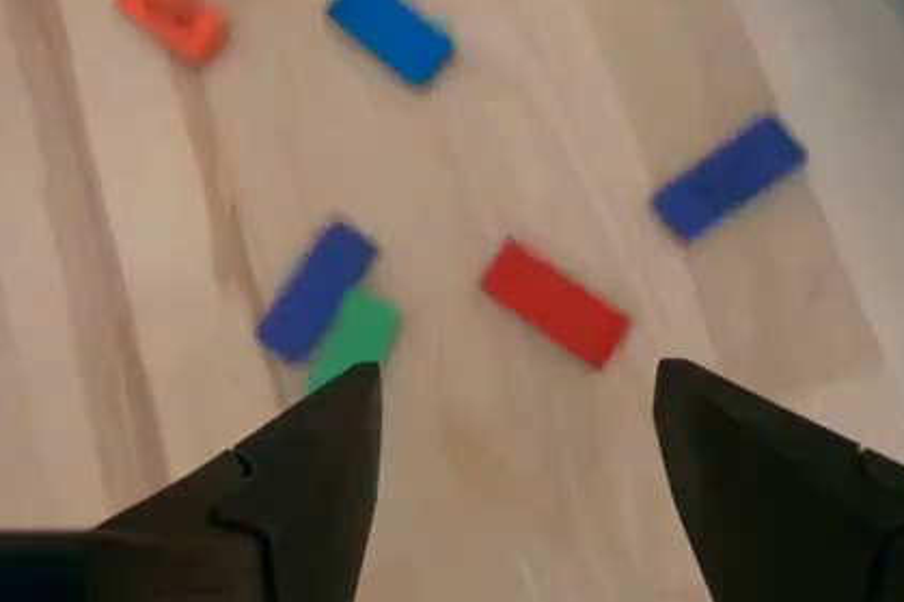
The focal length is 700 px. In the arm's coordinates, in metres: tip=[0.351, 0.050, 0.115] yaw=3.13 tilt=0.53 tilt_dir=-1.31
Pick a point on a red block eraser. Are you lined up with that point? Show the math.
Red block eraser: pixel (583, 322)
Where the gripper would land: (541, 380)
Offset right in the image ≈ 0.014 m
Offset up in the image ≈ 0.019 m
Image right, in the arm's axes = (cos(yaw), sin(yaw)) = (cos(3.13), sin(3.13)) = (-1.000, 0.012)
Image up, in the arm's axes = (-sin(yaw), cos(yaw)) = (-0.012, -1.000)
Move = offset right · image right + offset up · image up = 0.014 · (-1.000, 0.012) + 0.019 · (-0.012, -1.000) = (-0.014, -0.019) m
New position = tip + move = (0.351, 0.050) + (-0.014, -0.019) = (0.337, 0.031) m
Distance to move = √((-0.014)² + (-0.019)²) = 0.024 m
Lined up (within 0.02 m)? 0.024 ≥ 0.02, so no
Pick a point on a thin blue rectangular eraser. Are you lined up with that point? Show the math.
Thin blue rectangular eraser: pixel (406, 39)
Where the gripper would land: (541, 380)
Offset right in the image ≈ -0.044 m
Offset up in the image ≈ 0.117 m
Image right, in the arm's axes = (cos(yaw), sin(yaw)) = (cos(3.13), sin(3.13)) = (-1.000, 0.012)
Image up, in the arm's axes = (-sin(yaw), cos(yaw)) = (-0.012, -1.000)
Move = offset right · image right + offset up · image up = -0.044 · (-1.000, 0.012) + 0.117 · (-0.012, -1.000) = (0.043, -0.118) m
New position = tip + move = (0.351, 0.050) + (0.043, -0.118) = (0.394, -0.068) m
Distance to move = √(0.043² + (-0.118)²) = 0.126 m
Lined up (within 0.02 m)? 0.126 ≥ 0.02, so no
